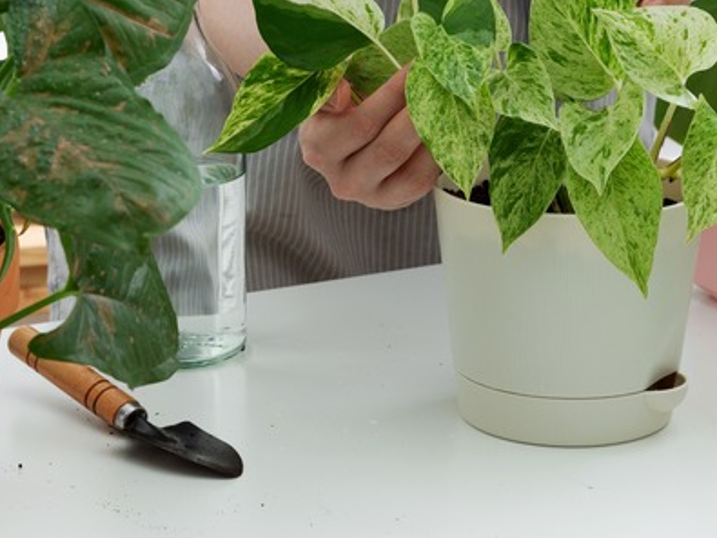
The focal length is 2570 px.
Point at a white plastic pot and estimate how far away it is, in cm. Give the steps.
Pixel: (561, 329)
Edges: (441, 260), (685, 393)
Size in pixels = √((685 - 441)² + (393 - 260)²) = 278 px
Physical size ≈ 15.2 cm
Distance = focal length · physical size / size in pixels = 2570 · 15.2 / 278 = 140.5 cm
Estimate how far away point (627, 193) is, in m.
1.348
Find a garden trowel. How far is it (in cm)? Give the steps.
Pixel: (127, 409)
Edges: (8, 342), (242, 473)
Size in pixels = √((242 - 8)² + (473 - 342)²) = 268 px
Physical size ≈ 14.8 cm
Distance = focal length · physical size / size in pixels = 2570 · 14.8 / 268 = 141.9 cm
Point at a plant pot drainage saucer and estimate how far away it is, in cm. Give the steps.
Pixel: (569, 413)
Edges: (460, 413), (679, 404)
Size in pixels = √((679 - 460)² + (413 - 404)²) = 219 px
Physical size ≈ 12.1 cm
Distance = focal length · physical size / size in pixels = 2570 · 12.1 / 219 = 142.0 cm
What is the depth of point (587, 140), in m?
1.333
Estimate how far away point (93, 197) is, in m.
1.051
